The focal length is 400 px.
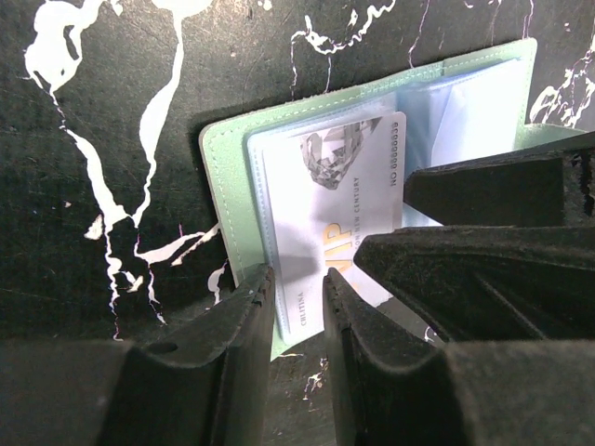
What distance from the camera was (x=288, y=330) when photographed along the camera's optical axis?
17.0cm

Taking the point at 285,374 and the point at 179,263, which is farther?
the point at 285,374

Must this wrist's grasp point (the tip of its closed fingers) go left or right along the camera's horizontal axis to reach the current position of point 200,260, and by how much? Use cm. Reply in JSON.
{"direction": "left", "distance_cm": 3.4}

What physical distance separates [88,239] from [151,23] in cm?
6.3

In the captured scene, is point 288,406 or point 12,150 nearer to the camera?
point 12,150

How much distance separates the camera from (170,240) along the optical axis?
13.2 centimetres

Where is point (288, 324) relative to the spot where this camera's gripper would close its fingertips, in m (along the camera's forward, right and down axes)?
(0.019, -0.003, 0.024)

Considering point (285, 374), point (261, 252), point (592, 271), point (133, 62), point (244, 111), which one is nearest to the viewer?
point (592, 271)

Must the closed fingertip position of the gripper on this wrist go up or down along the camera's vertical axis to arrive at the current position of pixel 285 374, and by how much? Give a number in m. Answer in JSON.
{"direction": "down", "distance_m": 0.052}

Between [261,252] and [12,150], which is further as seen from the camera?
[261,252]

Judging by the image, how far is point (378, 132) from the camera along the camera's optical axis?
0.484 feet

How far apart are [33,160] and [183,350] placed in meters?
0.069

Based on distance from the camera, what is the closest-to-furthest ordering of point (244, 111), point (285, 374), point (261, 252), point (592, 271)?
point (592, 271) < point (244, 111) < point (261, 252) < point (285, 374)

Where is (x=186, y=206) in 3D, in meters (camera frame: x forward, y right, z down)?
(0.130, -0.036, -0.005)

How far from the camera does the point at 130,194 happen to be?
0.120 meters

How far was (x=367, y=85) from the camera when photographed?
0.476 feet

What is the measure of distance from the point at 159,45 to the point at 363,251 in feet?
0.271

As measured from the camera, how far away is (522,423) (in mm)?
29

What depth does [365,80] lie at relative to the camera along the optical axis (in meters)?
0.146

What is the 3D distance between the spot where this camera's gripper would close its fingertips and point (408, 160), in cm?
6.4

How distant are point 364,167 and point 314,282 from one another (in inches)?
1.98

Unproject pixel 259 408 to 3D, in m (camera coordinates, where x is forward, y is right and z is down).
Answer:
(0.110, -0.010, 0.051)

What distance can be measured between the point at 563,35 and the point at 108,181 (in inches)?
8.47

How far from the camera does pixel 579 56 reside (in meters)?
0.206

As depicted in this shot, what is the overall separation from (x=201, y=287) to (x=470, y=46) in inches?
5.71

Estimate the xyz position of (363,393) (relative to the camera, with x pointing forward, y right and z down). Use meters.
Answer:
(0.056, 0.009, 0.024)

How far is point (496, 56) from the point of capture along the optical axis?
0.173m
